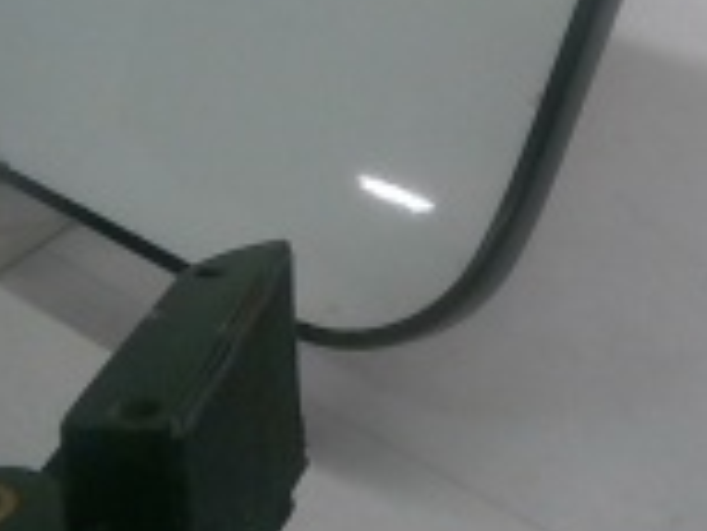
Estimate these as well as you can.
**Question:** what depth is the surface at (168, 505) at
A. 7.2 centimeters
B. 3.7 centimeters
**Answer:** A. 7.2 centimeters

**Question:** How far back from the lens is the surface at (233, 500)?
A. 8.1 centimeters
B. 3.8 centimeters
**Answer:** A. 8.1 centimeters

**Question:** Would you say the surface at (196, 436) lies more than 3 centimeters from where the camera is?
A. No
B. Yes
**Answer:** B. Yes

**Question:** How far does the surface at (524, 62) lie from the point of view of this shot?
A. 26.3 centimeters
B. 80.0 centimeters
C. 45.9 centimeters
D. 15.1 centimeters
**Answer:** D. 15.1 centimeters

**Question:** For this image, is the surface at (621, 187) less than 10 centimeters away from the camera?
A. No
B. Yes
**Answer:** A. No

